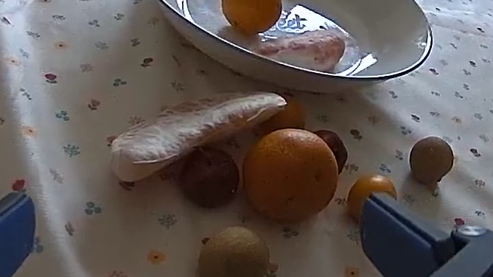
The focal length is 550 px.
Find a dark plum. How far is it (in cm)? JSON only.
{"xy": [210, 177], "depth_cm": 23.8}
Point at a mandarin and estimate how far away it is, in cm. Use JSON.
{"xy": [252, 1], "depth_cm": 34.5}
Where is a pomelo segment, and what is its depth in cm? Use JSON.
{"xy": [199, 135], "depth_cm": 23.8}
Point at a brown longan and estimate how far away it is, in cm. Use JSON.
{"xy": [233, 260], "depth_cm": 19.9}
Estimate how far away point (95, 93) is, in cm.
28.8
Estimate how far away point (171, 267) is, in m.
0.212
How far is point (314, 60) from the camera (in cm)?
31.7
